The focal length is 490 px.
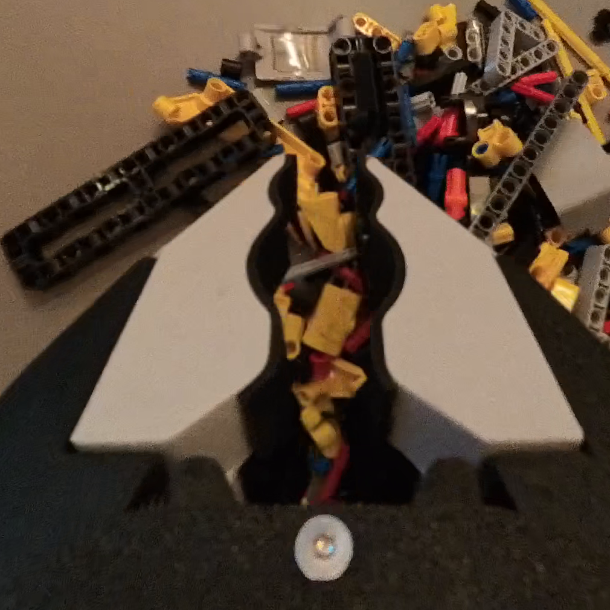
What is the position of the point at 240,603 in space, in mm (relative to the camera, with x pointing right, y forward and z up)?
(-6, 52, -27)

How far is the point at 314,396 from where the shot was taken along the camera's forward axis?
0.611ft

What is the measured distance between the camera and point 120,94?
185 millimetres

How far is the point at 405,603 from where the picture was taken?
52 millimetres

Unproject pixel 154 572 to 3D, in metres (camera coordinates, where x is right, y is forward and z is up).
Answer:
(-0.014, 0.055, -0.025)

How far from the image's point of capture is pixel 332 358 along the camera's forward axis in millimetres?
182

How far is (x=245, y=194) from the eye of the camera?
11.2 cm

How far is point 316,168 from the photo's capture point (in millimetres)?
181

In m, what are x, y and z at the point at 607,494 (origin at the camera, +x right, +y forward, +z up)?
(0.036, 0.061, -0.022)

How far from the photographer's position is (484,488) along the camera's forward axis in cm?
6.8

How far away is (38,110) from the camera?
0.183 meters

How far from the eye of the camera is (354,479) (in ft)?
0.620
